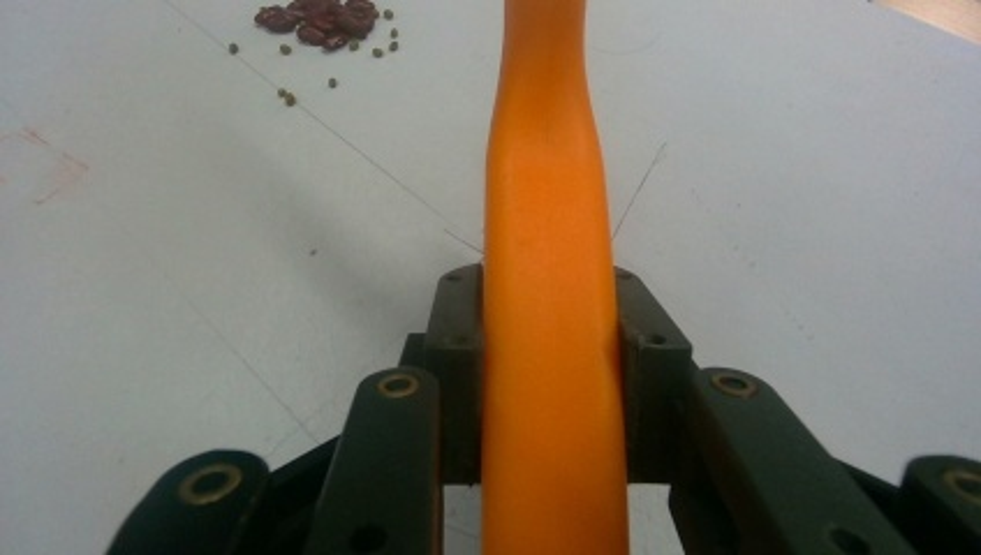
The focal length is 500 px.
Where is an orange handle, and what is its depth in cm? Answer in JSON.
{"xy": [554, 472], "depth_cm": 7.4}
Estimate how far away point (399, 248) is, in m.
0.201
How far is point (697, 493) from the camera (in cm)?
6.9
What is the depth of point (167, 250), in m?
0.194
